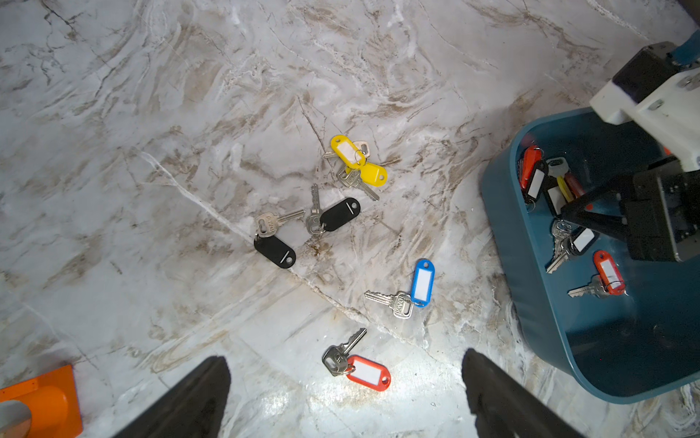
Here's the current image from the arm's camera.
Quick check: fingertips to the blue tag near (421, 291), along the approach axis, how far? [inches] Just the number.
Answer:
5.7
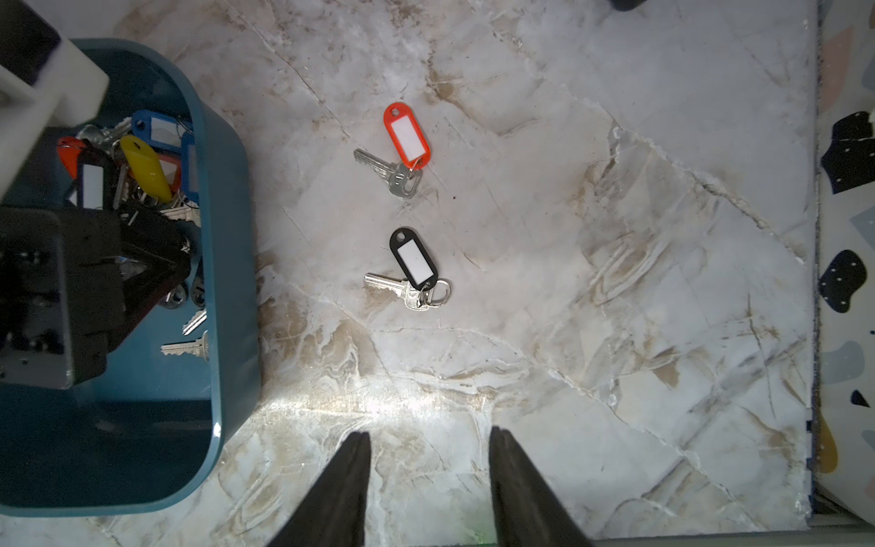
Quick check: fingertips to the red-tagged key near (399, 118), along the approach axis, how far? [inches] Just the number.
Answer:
7.4
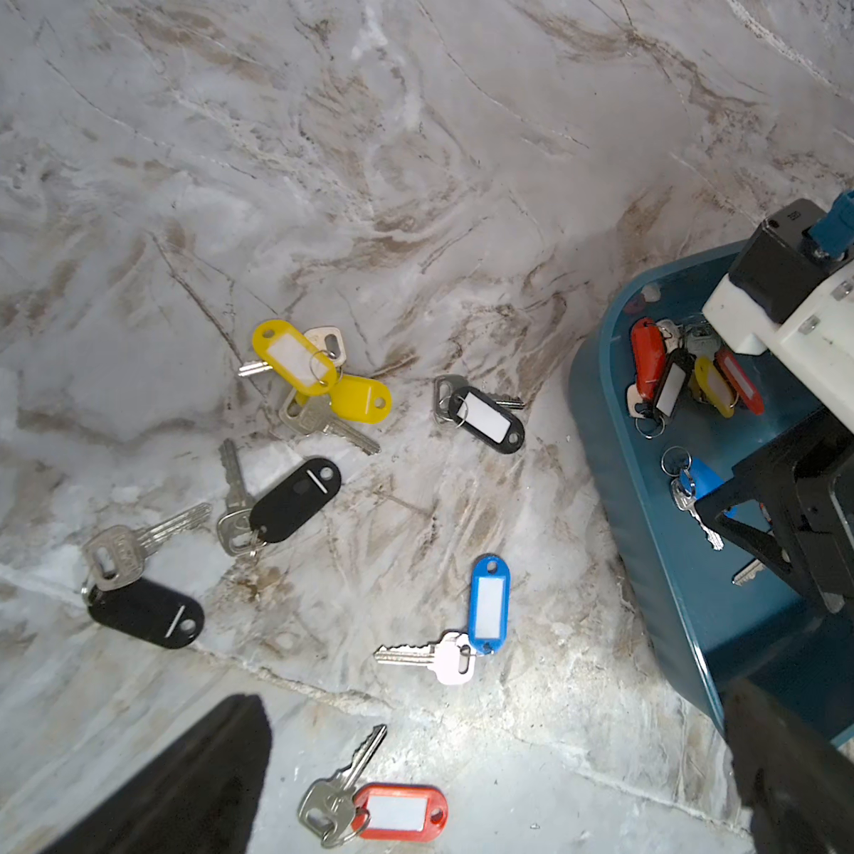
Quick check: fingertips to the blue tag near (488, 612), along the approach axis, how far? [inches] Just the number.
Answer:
5.2
